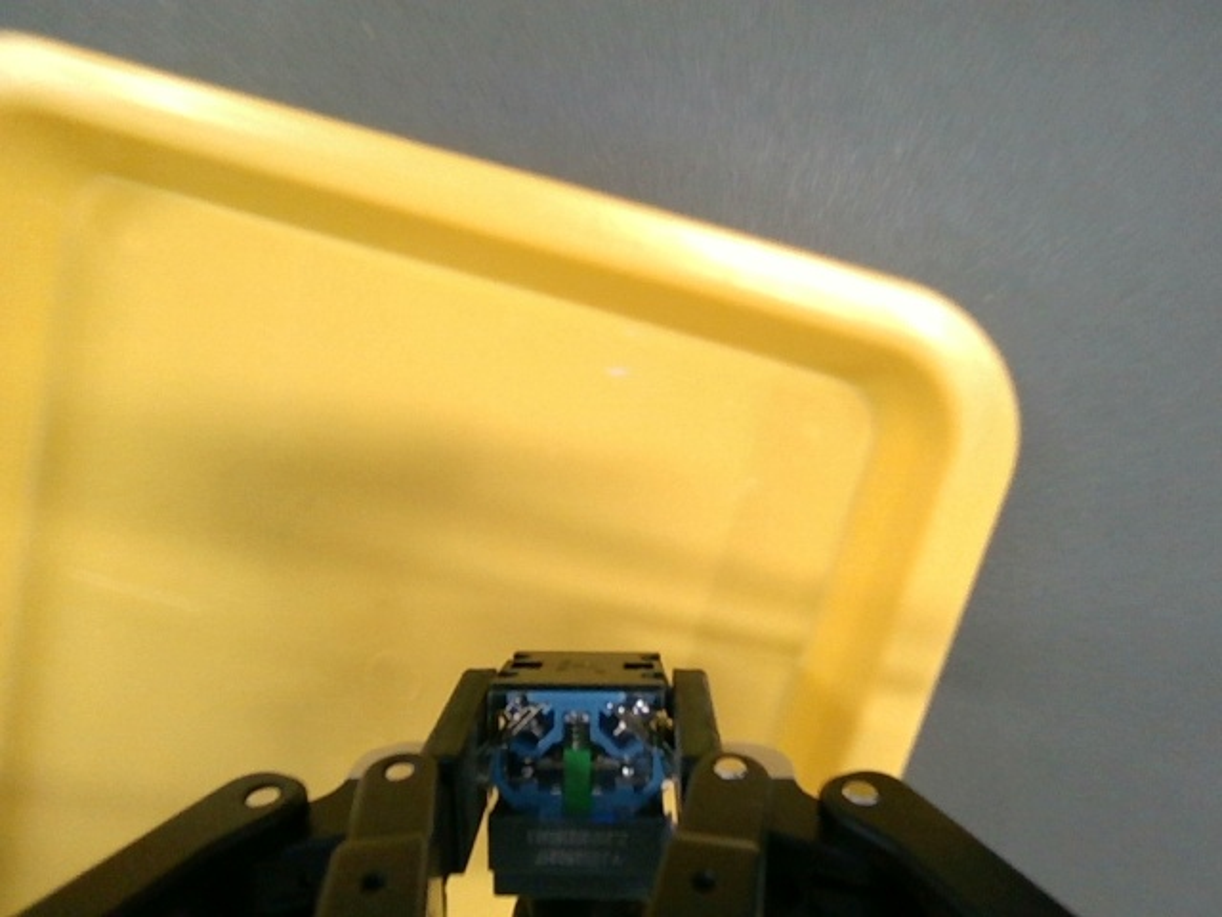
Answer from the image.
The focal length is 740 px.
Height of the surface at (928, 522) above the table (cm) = 2.4
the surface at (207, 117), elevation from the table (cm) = 2.7
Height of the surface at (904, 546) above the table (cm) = 1.9
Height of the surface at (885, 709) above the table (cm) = 2.7
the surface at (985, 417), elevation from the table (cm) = 2.6
